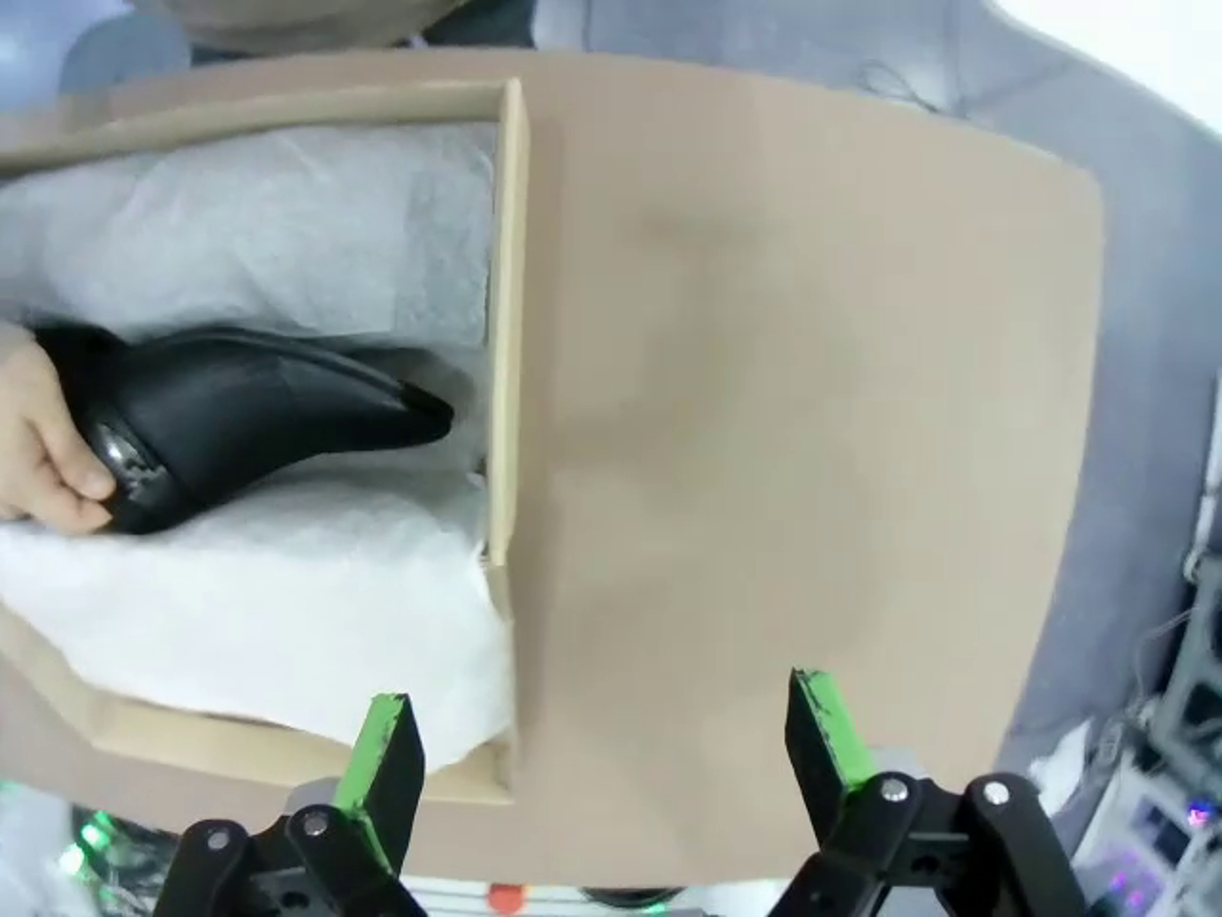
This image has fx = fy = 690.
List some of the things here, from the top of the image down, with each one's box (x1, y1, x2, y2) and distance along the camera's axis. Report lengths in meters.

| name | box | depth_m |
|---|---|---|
| cardboard shoe box | [0, 67, 529, 802] | 0.241 |
| white tissue paper | [0, 124, 514, 772] | 0.300 |
| white tissue paper | [1027, 718, 1092, 818] | 1.557 |

